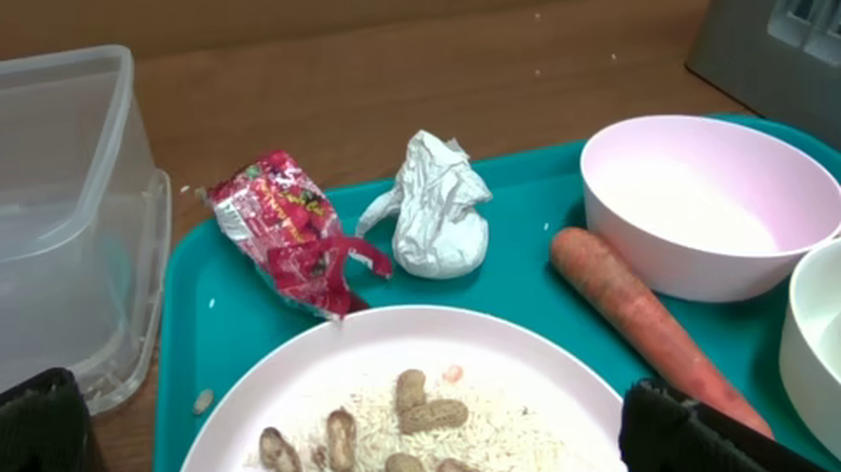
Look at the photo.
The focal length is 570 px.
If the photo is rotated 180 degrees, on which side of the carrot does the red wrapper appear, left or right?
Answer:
right
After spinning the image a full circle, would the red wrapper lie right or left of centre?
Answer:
left
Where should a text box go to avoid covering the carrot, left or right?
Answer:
left
